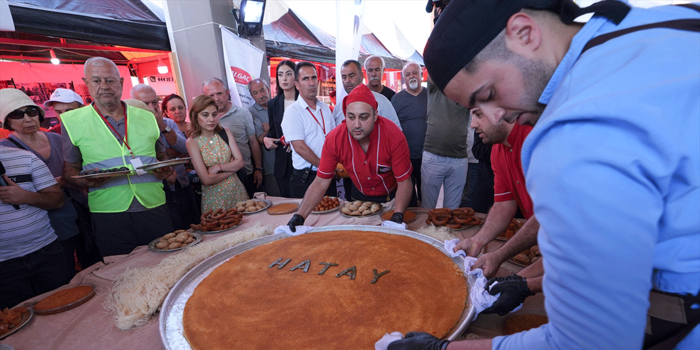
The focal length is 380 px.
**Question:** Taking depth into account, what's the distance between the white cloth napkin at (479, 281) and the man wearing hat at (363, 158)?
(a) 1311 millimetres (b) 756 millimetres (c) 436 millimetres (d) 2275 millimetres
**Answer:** a

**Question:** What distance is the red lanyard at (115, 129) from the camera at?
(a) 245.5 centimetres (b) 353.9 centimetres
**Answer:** a

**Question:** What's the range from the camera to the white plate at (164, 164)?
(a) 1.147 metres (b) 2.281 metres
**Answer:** b

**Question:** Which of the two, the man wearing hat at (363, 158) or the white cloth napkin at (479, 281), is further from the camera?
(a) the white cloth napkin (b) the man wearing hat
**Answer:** b

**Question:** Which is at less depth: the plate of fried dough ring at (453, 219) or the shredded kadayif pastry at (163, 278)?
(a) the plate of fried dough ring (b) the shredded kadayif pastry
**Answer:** b

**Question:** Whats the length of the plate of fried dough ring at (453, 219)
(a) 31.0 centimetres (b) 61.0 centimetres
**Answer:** a

